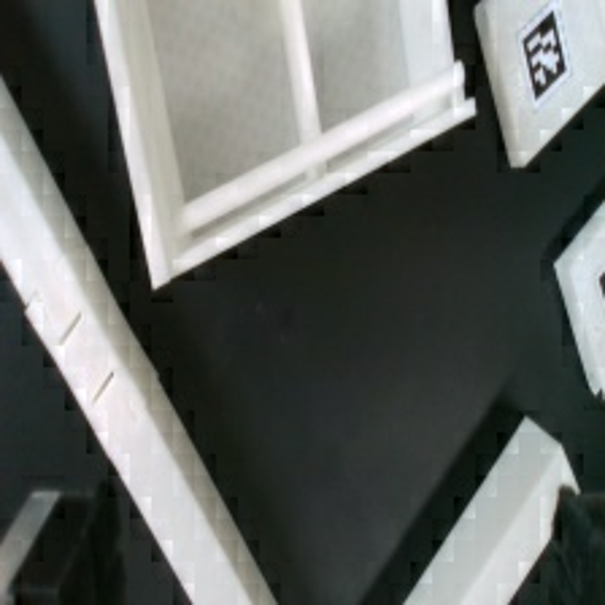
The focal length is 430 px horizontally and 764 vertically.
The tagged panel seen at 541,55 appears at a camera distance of 22.7 cm.
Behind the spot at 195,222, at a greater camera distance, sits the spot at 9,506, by 4.7 cm.
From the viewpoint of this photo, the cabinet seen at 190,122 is 21.1 cm away.
